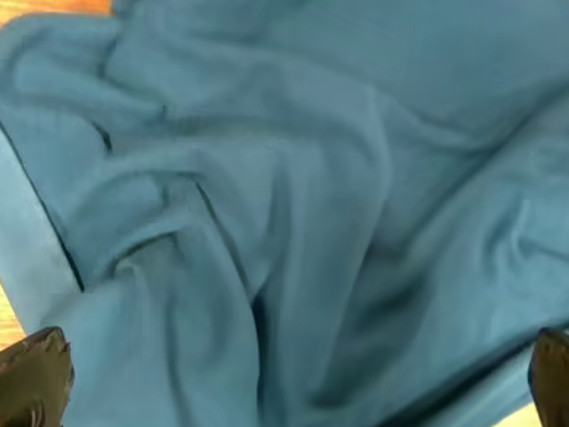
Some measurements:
Is the garment @ <298, 166> less than 400 millimetres away from the gripper tips or not? Answer yes or no.
Yes

